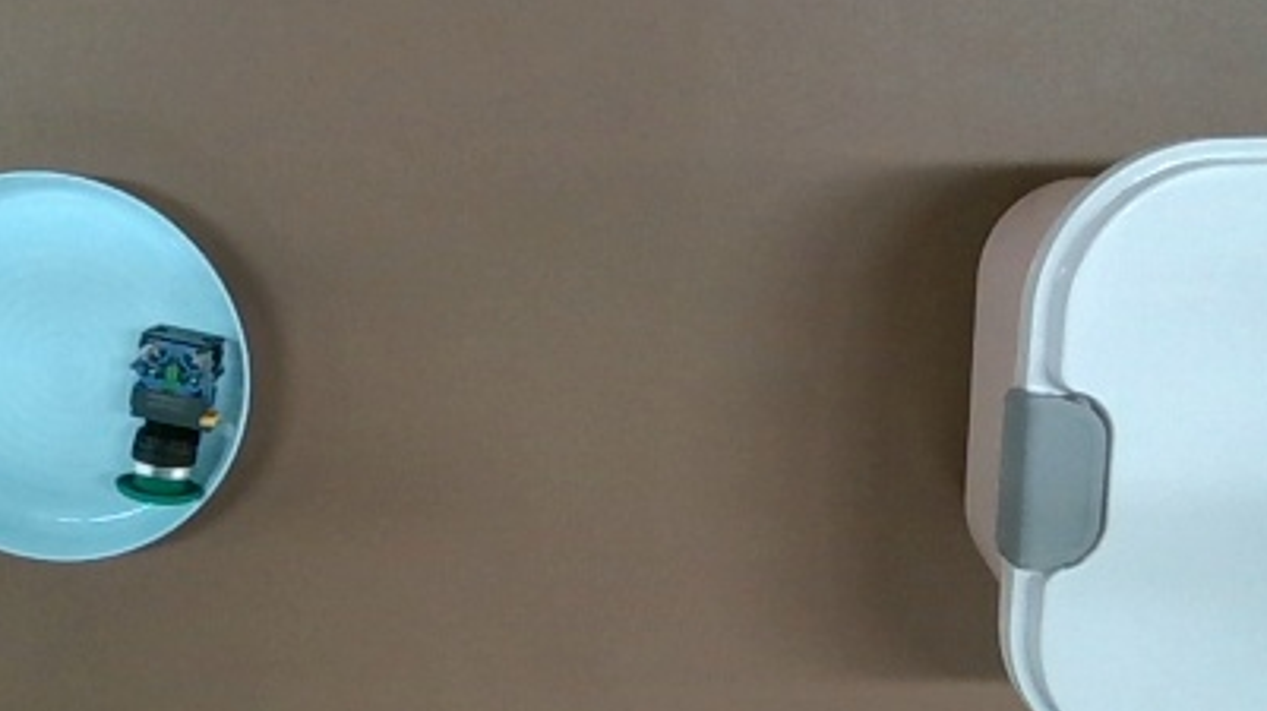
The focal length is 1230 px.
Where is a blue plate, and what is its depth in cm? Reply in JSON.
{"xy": [1, 311], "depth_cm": 57.4}
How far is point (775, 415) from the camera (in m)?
0.587
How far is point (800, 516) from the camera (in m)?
0.598
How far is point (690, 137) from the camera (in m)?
0.560
